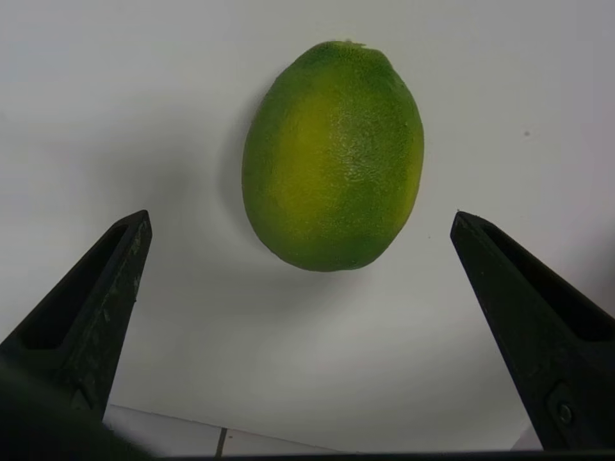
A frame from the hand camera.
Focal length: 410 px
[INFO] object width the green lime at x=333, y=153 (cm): 6
